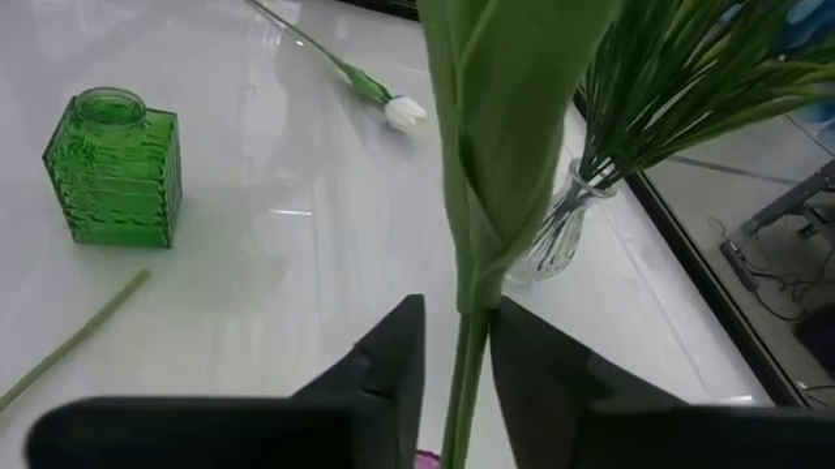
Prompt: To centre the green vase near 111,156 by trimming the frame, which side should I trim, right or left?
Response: right

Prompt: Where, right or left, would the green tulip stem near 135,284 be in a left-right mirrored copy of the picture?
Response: right

